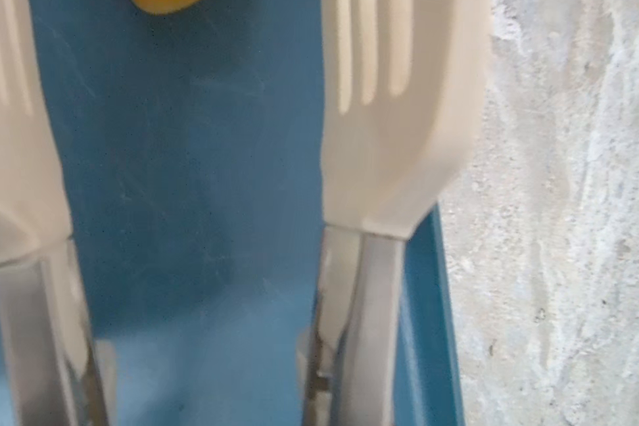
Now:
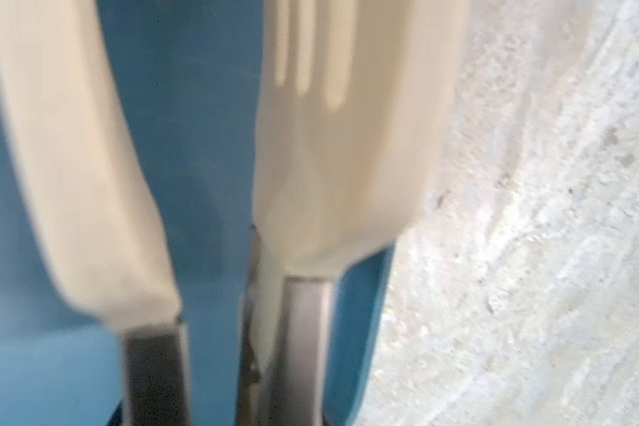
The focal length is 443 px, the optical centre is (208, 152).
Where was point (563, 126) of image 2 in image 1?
[577, 254]
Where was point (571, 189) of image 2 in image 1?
[604, 300]
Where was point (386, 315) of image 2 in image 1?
out of view
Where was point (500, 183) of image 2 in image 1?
[538, 318]
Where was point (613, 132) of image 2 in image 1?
[622, 243]
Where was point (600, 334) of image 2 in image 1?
out of view
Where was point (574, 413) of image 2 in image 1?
out of view
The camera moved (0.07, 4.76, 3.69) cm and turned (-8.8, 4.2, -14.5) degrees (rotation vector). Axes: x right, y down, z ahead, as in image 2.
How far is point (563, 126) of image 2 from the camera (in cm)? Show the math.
In image 1: (577, 254)
Lens distortion: small, but non-square pixels can throw off triangulation
Estimated depth ≈ 13.8 cm
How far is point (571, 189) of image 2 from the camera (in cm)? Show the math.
In image 1: (604, 300)
Lens distortion: small, but non-square pixels can throw off triangulation
Estimated depth ≈ 14.7 cm
